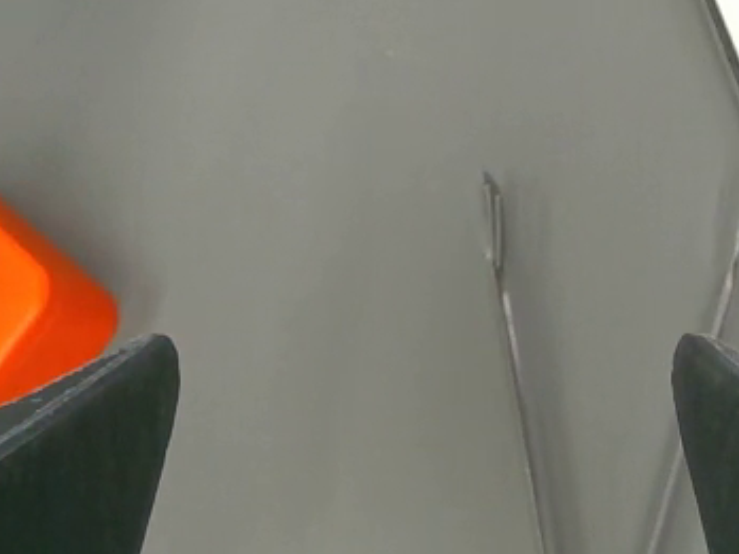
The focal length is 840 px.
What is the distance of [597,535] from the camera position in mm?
396

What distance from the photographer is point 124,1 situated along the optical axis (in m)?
0.636

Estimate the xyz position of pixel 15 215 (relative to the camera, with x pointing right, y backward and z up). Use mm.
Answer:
(-240, -587, 43)

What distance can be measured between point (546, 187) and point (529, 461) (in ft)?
0.492

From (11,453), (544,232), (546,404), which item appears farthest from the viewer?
(544,232)

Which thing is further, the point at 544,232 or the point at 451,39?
the point at 451,39

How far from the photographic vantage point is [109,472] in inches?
4.84

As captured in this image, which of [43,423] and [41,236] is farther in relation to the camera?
[41,236]

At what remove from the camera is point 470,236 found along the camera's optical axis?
46.9 centimetres

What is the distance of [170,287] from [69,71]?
212mm

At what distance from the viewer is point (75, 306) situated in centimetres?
51.1

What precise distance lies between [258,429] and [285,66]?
0.784 feet

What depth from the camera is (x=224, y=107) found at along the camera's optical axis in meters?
0.567

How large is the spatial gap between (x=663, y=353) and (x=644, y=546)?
9.3 cm

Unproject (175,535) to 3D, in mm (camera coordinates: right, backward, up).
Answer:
(-108, -483, -145)

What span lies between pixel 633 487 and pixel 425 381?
0.121 m

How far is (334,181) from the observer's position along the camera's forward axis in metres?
0.515

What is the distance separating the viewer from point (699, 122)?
1.434 feet

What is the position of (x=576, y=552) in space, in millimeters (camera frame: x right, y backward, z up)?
(100, -397, -132)

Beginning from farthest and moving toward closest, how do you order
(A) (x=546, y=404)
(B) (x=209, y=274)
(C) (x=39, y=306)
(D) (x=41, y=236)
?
(D) (x=41, y=236) → (B) (x=209, y=274) → (C) (x=39, y=306) → (A) (x=546, y=404)

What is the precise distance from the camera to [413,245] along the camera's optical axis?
1.579 feet

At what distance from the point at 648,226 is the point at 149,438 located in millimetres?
349
